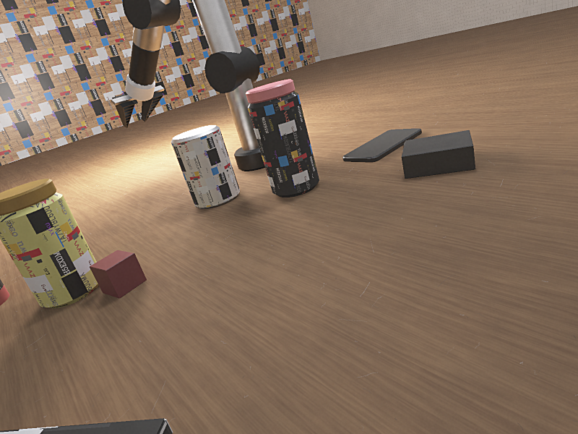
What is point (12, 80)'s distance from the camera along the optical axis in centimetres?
219.6

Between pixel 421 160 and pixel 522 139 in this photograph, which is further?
pixel 522 139

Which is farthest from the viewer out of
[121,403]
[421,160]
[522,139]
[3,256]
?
[3,256]

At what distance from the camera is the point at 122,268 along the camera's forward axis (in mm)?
424

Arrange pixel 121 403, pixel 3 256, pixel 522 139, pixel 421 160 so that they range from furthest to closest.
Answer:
1. pixel 3 256
2. pixel 522 139
3. pixel 421 160
4. pixel 121 403

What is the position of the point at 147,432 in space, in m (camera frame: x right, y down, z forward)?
(-0.082, 0.124, 0.235)

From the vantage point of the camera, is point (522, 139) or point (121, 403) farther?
point (522, 139)

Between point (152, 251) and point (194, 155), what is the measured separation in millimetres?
148

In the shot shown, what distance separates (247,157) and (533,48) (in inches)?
38.00

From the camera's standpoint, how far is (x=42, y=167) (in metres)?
1.65

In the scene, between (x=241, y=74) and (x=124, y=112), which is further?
(x=124, y=112)

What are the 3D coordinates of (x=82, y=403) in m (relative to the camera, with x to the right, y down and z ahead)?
(-0.147, 0.132, 0.291)

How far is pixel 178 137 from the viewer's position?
592 millimetres

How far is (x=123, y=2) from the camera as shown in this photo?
2.304 ft

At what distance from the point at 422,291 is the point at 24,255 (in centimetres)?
37.8

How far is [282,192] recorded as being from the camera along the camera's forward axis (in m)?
0.56

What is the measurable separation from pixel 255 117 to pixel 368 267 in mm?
271

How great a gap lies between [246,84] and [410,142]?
315 mm

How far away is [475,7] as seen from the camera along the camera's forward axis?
7.669ft

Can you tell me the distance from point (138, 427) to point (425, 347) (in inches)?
7.06

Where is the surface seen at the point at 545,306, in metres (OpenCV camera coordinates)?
(0.163, 0.057, 0.260)

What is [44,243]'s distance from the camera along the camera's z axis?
0.41 metres

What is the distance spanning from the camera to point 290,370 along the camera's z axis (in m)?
0.27
